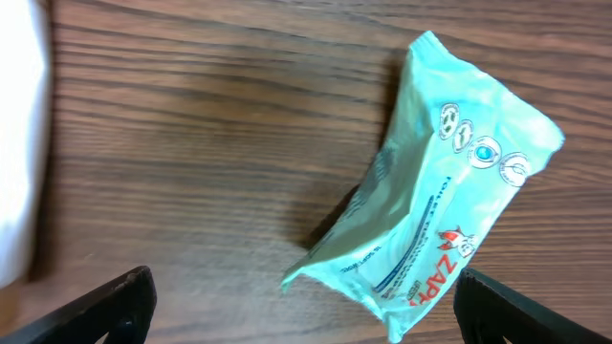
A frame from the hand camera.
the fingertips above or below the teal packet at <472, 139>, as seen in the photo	below
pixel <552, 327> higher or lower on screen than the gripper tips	lower
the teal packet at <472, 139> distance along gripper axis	4.4 cm
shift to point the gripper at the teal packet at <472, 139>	6.6 cm right, 3.2 cm up
